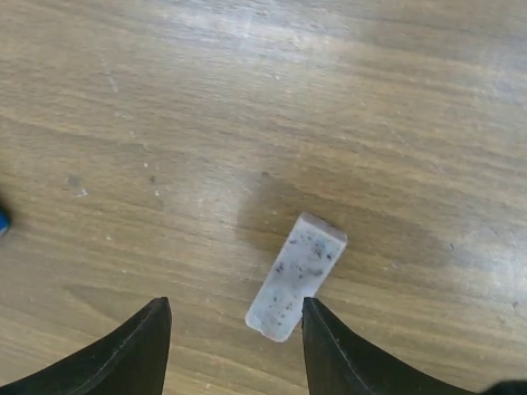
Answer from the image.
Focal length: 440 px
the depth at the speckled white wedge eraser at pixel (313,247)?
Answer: Approximately 17.6 cm.
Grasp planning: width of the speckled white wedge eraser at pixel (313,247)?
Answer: Just about 2.1 cm.
